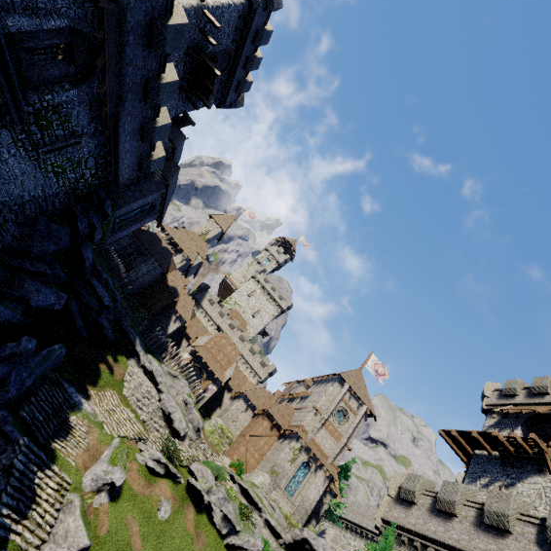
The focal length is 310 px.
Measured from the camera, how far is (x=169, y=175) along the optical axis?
26720 mm

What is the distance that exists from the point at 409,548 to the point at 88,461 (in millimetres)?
19973

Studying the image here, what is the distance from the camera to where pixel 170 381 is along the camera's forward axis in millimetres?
30037

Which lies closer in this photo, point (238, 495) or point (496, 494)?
point (496, 494)

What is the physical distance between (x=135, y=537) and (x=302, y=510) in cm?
2030

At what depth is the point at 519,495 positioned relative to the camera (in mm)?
23676

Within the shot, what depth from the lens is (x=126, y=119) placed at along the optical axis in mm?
16989

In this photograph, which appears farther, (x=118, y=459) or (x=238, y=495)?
(x=238, y=495)

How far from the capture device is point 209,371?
39788 mm

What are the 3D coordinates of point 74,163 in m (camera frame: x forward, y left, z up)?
(17.52, 11.76, 6.58)

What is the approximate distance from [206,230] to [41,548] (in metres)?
44.7

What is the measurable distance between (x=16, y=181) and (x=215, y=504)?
2430 centimetres

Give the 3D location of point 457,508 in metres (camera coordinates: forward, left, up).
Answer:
(19.01, -10.50, -13.53)

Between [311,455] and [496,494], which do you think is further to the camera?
[311,455]

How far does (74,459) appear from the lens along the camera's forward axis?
17529mm

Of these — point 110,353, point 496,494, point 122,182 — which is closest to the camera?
point 496,494

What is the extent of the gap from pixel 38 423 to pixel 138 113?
18.1m

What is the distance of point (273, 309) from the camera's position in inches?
2741

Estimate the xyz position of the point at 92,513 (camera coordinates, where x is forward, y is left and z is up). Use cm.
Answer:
(1656, 971, -1256)

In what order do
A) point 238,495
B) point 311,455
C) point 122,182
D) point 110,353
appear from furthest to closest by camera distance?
1. point 311,455
2. point 238,495
3. point 110,353
4. point 122,182

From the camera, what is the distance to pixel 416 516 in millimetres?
20774

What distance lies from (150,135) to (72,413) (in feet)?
59.7

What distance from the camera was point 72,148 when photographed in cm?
1637
